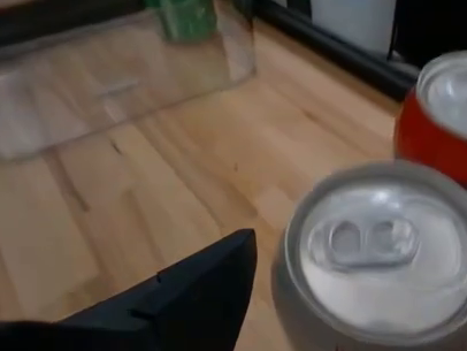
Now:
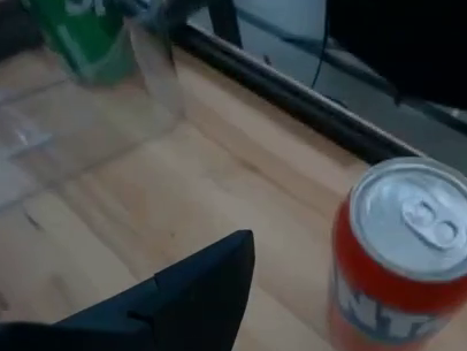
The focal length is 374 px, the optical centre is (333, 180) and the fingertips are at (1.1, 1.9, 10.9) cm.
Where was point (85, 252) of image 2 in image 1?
[156, 175]
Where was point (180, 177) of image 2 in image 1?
[246, 121]
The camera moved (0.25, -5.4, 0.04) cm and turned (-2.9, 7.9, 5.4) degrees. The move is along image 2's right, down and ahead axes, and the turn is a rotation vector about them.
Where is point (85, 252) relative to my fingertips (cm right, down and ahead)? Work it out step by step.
In image 1: (156, 175)
Lens distortion: small
With the camera's turn undone = (156, 175) rotated by (2.9, -7.9, -5.4) degrees = (87, 175)
Parallax in y = 175 - 252 = -77 px
Pixels from centre = 175 - 180 = -5 px
Depth = (focal length * move down - pixels from centre * move ahead) / parallax = (374 * (-5.4) - (-5) * 0.04) / (-77) = (-2019.6 - (-0.2)) / (-77) = -2019.4 / (-77) = 26.2 cm
Right of the camera ~ -17.6 cm
Down from the camera ~ 5.1 cm
From the fingertips = (right, down, depth) - fingertips = (-17.6, 5.1, 26.2) - (1.1, 1.9, 10.9) = (-18.7, 3.2, 15.3) cm
Would the fingertips close on that exact spot? no
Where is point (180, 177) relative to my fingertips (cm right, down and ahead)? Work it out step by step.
In image 1: (246, 121)
Lens distortion: small
With the camera's turn undone = (246, 121) rotated by (2.9, -7.9, -5.4) degrees = (182, 110)
Parallax in y = 110 - 177 = -67 px
Pixels from centre = 110 - 180 = -70 px
Depth = (focal length * move down - pixels from centre * move ahead) / parallax = (374 * (-5.4) - (-70) * 0.04) / (-67) = (-2019.6 - (-2.8)) / (-67) = -2016.8 / (-67) = 30.1 cm
Right of the camera = (x - centre x) * depth / focal length = (180 - 333) * 30.1 / 374 = -12.3 cm
Down from the camera = (y - centre y) * depth / focal length = (177 - 180) * 30.1 / 374 = -0.2 cm
From the fingertips = (right, down, depth) - fingertips = (-12.3, -0.2, 30.1) - (1.1, 1.9, 10.9) = (-13.4, -2.1, 19.2) cm
Would the fingertips close on that exact spot? no
